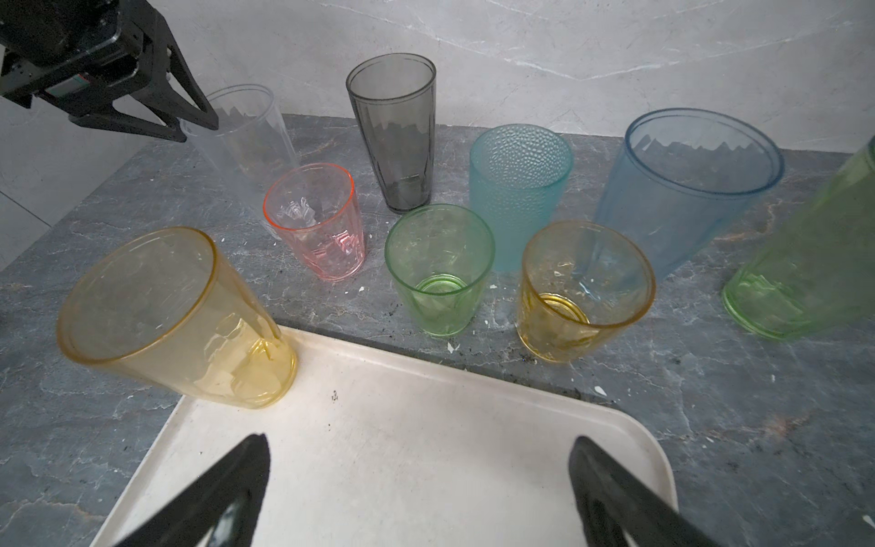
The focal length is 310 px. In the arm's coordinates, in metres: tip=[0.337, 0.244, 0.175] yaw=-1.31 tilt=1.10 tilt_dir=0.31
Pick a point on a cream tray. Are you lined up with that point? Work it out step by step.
Cream tray: pixel (426, 450)
Spot straight below the gripper: (442, 489)
Gap right in the picture ≈ -0.011 m
Gap up in the picture ≈ 0.024 m
Picture right, in the arm's axes = (cos(yaw), sin(yaw)) = (cos(-1.31), sin(-1.31)) = (0.258, -0.966)
Picture up, in the arm's axes = (-sin(yaw), cos(yaw)) = (0.966, 0.258)
Move = gap right × picture right + gap up × picture up = -0.011 × (0.258, -0.966) + 0.024 × (0.966, 0.258) = (0.020, 0.017) m
Goal = tip + move = (0.337, 0.244) + (0.020, 0.017) = (0.357, 0.261) m
Distance to move = √(0.020² + 0.017²) = 0.026 m
Lined up (within 0.02 m)? 0.026 ≥ 0.02, so no
